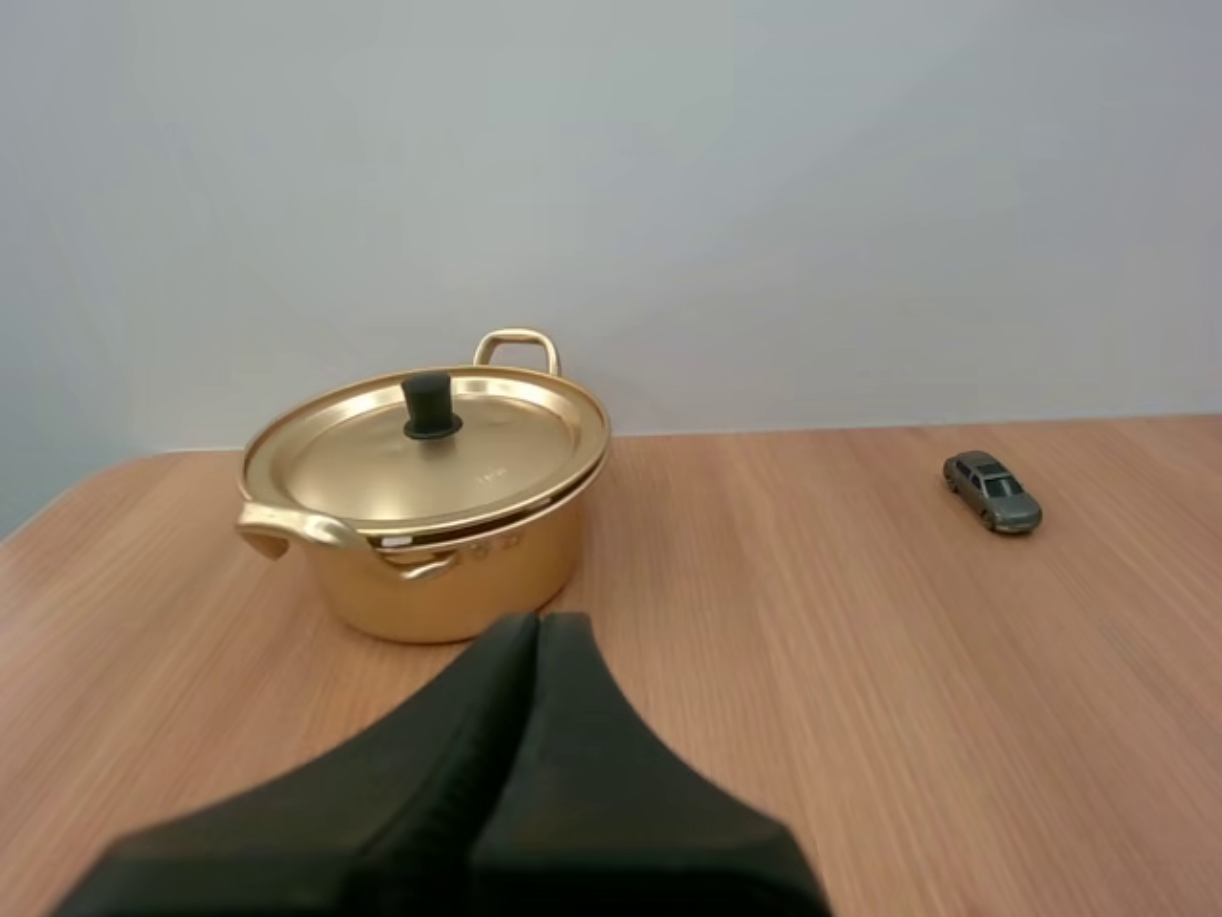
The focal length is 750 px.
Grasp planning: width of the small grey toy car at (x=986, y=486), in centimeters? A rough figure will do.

Maybe 3 centimeters.

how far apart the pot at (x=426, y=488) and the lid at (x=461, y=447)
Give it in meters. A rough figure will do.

That's roughly 0.03 meters.

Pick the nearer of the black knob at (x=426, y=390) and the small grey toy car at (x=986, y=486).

The black knob, I think.

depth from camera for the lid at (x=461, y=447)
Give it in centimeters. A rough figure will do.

Close to 33 centimeters.

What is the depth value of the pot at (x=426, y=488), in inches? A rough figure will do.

About 12 inches.

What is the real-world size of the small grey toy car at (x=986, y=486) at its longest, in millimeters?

That's around 56 millimeters.

